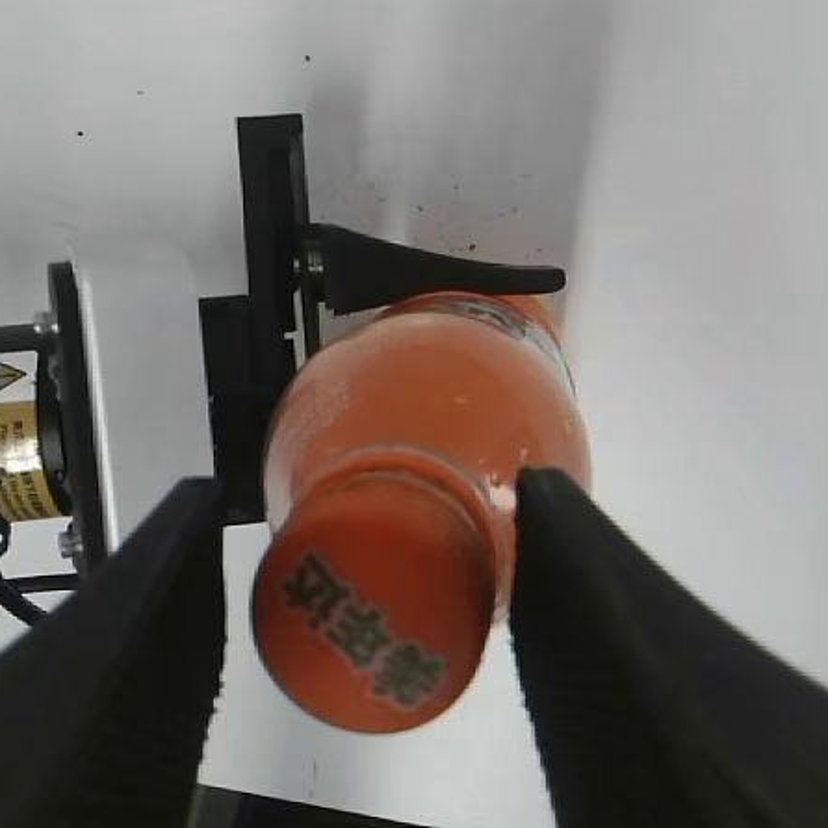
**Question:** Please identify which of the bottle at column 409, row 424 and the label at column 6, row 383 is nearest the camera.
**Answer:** bottle

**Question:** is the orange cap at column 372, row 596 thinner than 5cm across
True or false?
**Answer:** true

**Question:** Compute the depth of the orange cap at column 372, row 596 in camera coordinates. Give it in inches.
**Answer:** 4

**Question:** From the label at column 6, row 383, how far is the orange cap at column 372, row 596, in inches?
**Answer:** 6

